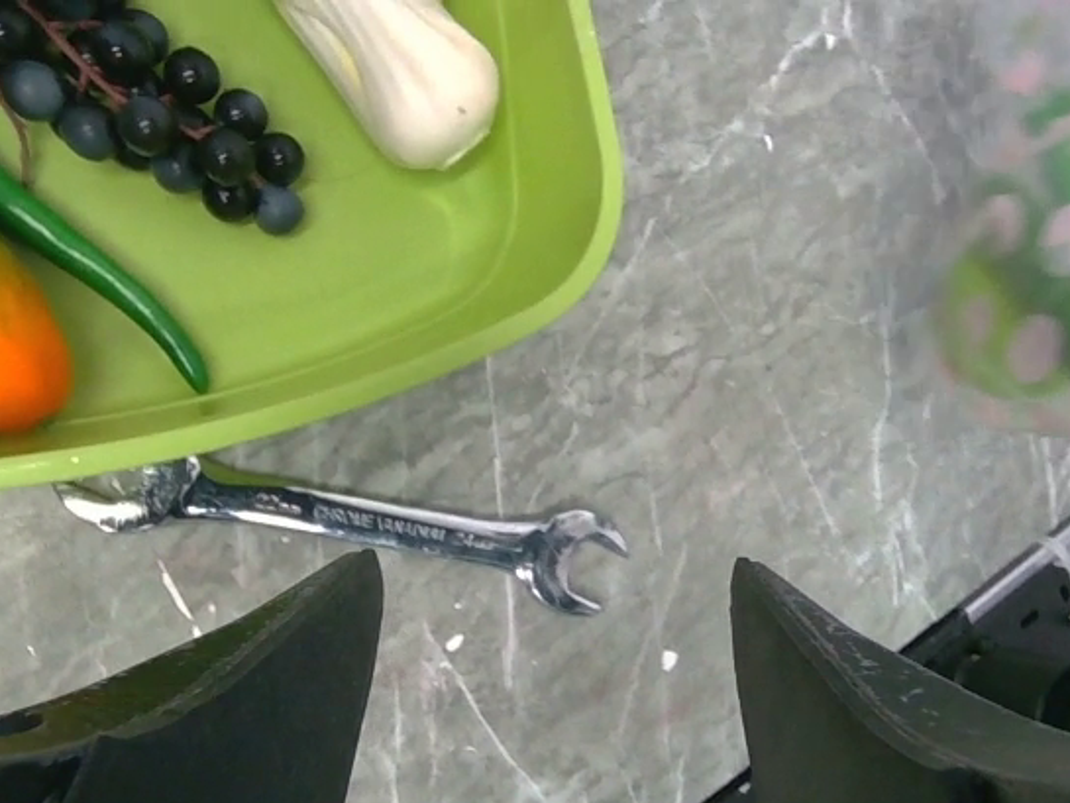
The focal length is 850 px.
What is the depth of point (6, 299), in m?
0.244
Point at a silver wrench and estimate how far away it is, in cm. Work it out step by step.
Position in the image: (179, 491)
Opposite edges: (55, 491), (568, 561)
Apparent size = √((568 − 55)² + (561 − 491)²) = 518 px
True size ≈ 19.8 cm
Depth = focal length × true size / apparent size = 850 × 19.8 / 518 = 32.5 cm
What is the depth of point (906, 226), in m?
0.472
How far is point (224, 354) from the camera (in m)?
0.316
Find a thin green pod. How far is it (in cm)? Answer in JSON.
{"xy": [18, 201], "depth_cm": 27.7}
